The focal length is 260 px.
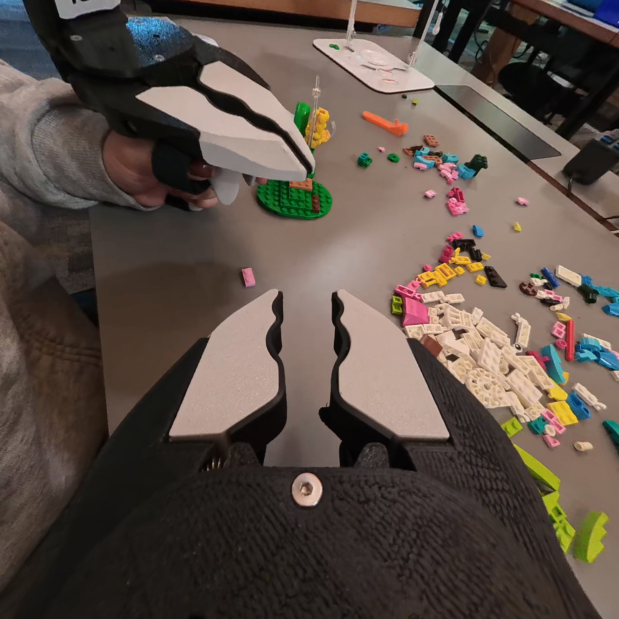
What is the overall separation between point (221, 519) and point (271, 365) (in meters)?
0.041

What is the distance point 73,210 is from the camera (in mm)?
1104

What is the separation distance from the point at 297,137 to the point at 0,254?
185 millimetres

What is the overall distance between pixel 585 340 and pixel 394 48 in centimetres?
72.5

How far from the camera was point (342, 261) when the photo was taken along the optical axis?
243 millimetres

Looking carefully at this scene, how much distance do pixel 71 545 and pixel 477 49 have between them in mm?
4254

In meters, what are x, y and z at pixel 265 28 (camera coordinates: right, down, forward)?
(-0.089, -0.568, 0.525)

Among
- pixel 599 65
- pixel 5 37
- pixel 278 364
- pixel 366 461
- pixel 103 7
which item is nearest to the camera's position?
pixel 366 461

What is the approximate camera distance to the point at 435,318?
0.221 m

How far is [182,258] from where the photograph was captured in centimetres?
21.5

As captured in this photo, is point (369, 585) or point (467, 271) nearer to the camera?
point (369, 585)

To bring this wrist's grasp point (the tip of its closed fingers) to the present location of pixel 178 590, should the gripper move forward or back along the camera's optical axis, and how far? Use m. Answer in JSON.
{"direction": "back", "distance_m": 0.106}

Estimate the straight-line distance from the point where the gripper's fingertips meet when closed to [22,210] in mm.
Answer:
242

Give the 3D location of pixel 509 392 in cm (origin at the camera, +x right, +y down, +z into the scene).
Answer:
(15.2, 6.3, 19.8)

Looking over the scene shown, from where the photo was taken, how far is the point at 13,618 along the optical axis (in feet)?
0.465

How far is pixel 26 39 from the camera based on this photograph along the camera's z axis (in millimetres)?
1774

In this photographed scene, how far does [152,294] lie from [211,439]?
16.7 cm

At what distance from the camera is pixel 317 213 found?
0.264 meters

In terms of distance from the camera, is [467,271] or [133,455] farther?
[467,271]

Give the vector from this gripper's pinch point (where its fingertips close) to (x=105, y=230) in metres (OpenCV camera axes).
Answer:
(-0.169, -0.057, 0.071)

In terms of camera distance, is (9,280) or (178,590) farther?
(9,280)

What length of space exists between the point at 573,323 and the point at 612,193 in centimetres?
33.8

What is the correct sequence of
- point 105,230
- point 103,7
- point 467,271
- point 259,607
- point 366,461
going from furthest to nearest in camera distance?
point 467,271, point 105,230, point 103,7, point 366,461, point 259,607

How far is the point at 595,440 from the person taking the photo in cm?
19.3

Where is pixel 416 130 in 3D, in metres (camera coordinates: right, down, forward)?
(0.168, -0.281, 0.407)

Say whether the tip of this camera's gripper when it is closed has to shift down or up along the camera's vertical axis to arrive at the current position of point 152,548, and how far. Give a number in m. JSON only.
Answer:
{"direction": "down", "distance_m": 0.047}

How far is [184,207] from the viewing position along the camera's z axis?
240mm
